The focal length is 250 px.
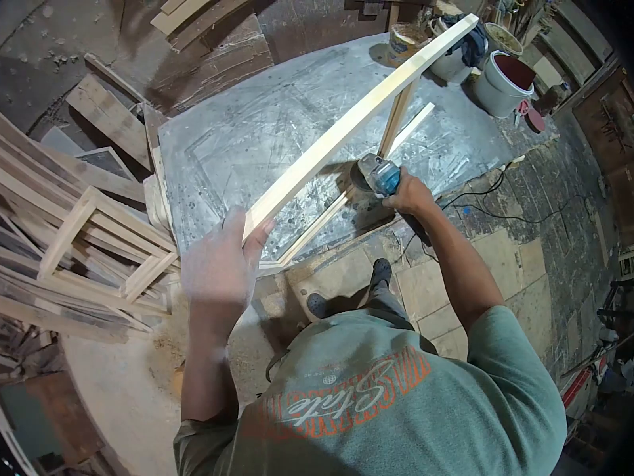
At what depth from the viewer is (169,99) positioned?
801mm

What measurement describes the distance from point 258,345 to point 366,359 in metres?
0.874

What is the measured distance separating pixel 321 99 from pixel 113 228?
2.471 ft

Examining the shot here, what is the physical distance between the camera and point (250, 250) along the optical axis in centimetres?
24.9

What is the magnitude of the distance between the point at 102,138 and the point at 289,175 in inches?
37.24

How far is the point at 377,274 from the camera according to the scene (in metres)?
1.280

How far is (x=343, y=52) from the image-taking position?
0.682m

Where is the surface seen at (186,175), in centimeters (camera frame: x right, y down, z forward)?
(-40.0, -19.7, 67.3)

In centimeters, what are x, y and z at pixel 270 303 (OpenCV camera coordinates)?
(-24.5, 34.8, 126.3)

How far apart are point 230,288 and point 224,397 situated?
6.38 inches

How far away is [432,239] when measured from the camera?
407mm

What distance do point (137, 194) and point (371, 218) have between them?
3.001 feet

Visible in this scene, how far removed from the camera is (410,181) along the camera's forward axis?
1.535 feet

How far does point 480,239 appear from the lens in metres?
1.275

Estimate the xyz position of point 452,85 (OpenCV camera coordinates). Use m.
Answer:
(0.487, -0.523, 0.640)

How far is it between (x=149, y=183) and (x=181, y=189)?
0.558 feet

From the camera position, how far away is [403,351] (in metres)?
0.249

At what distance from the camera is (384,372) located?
0.219 meters
